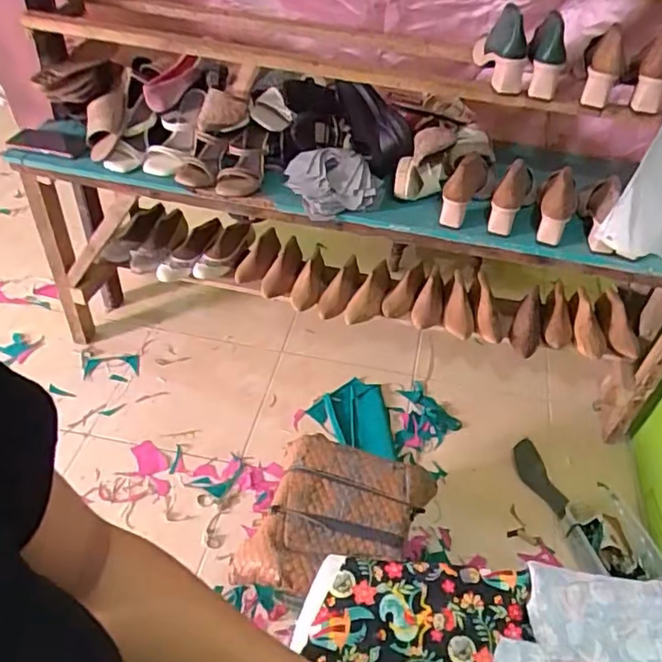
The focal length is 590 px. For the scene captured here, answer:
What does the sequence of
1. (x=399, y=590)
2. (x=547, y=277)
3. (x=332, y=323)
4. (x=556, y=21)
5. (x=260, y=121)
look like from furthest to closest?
(x=547, y=277)
(x=332, y=323)
(x=260, y=121)
(x=556, y=21)
(x=399, y=590)

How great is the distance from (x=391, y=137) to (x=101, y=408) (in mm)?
1057

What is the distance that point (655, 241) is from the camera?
3.974 ft

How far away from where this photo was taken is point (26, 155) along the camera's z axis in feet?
4.52

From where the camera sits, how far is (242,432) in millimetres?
1601

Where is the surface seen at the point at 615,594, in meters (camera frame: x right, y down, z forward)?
(0.299, 0.277, 0.596)

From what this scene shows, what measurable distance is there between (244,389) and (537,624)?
122.5 centimetres

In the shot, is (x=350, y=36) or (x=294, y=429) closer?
(x=350, y=36)

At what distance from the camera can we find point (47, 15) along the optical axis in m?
1.29

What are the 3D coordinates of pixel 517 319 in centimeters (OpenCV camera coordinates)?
(51.2, -3.1, 160.2)

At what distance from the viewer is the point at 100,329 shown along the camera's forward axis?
1.86 meters

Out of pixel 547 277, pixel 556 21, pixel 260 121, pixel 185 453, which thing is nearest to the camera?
pixel 556 21

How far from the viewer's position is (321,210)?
4.102 ft

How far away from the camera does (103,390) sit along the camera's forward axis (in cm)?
171.4

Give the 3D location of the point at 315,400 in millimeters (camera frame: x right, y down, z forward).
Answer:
(-42, 198, 1676)

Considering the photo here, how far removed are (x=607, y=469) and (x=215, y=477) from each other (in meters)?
1.03

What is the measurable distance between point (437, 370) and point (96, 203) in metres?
1.08

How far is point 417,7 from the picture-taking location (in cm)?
135.7

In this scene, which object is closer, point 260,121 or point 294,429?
point 260,121

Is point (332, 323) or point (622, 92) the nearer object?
point (622, 92)

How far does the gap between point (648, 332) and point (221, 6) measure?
134.3 centimetres

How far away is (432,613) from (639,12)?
4.325 ft

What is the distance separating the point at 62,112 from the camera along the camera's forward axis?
1.44 metres
